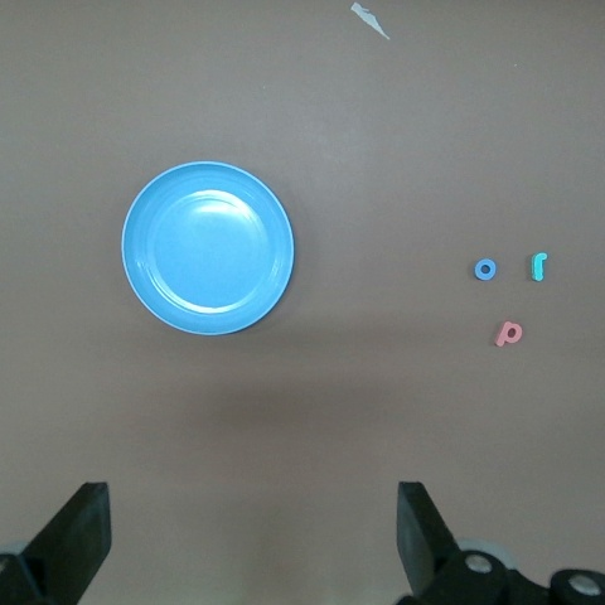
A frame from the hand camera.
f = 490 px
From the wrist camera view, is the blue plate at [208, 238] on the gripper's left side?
yes
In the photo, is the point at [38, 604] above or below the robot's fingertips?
In the photo, the point at [38, 604] is below the robot's fingertips.
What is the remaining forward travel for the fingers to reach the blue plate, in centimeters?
42.1 cm from the fingertips.
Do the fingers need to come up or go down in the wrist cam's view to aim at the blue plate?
The answer is up.
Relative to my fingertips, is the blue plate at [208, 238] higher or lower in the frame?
The blue plate at [208, 238] is higher in the frame.
